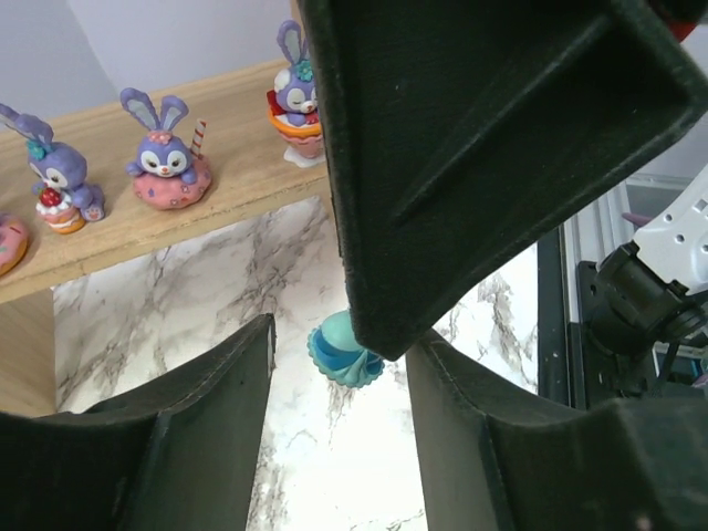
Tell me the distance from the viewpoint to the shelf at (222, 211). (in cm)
32.5 cm.
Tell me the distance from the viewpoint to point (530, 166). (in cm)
8.2 cm.
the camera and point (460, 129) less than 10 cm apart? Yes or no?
Yes.
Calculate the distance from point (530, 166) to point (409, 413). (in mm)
399 mm.
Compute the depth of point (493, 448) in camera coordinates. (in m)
0.052 m.
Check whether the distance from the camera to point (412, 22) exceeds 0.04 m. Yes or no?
Yes.
